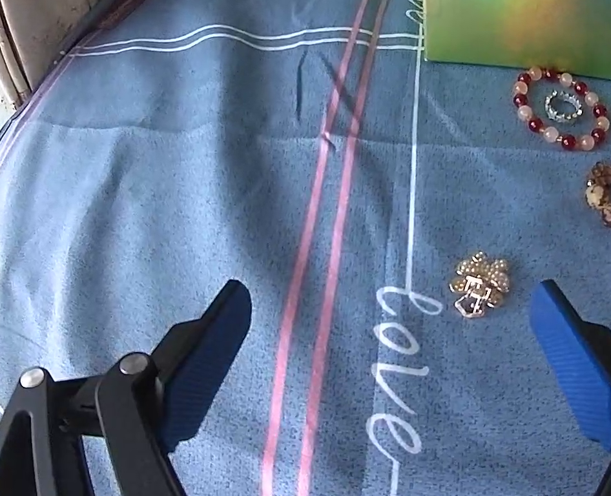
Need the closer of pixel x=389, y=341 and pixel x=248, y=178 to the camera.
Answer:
Pixel x=389, y=341.
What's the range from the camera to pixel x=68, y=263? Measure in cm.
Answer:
20.4cm.
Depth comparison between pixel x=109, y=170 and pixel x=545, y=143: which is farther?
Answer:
Pixel x=109, y=170.
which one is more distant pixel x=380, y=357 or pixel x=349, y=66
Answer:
Pixel x=349, y=66.
